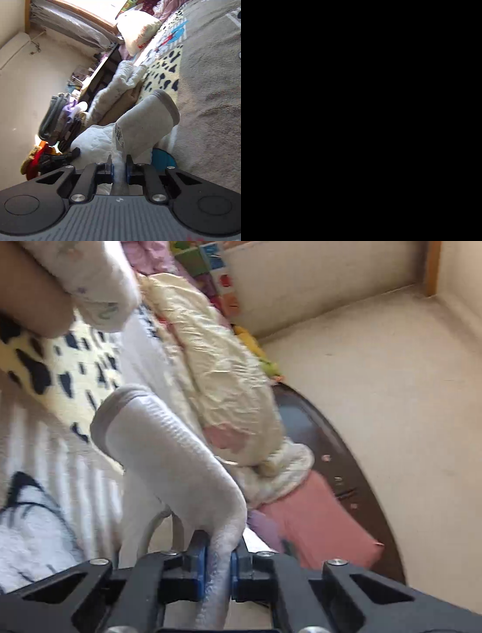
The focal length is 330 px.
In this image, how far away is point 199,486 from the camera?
0.443 feet

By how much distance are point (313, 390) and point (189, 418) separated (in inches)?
45.74

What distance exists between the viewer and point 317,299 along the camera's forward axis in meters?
2.019

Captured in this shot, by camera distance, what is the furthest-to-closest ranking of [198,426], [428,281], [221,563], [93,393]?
[428,281]
[198,426]
[93,393]
[221,563]

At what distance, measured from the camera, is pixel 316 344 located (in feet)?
6.615

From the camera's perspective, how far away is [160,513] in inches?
5.61

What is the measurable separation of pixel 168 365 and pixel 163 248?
0.607 meters

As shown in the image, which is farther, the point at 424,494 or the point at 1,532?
the point at 424,494

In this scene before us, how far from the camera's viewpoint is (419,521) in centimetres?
135.6

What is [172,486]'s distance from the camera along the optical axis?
0.134 meters

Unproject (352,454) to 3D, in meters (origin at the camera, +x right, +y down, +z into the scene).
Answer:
(0.565, 0.078, 1.586)

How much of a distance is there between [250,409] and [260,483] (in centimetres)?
35.6

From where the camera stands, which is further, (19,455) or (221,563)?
(19,455)

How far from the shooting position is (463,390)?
160.6 cm

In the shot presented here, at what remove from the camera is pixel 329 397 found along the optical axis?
180.5 centimetres

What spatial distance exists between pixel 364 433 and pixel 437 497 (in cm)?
51.9

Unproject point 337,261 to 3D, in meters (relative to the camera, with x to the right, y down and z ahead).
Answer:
(0.626, -1.127, 1.811)

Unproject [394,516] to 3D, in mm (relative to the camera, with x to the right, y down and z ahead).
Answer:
(741, 367, 1400)

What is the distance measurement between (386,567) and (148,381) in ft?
4.045

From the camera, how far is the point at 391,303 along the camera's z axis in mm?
2051

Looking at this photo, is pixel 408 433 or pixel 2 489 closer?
pixel 2 489

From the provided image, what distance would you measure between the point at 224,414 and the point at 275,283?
1.223 meters

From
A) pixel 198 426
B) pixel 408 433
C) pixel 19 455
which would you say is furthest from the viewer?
pixel 408 433
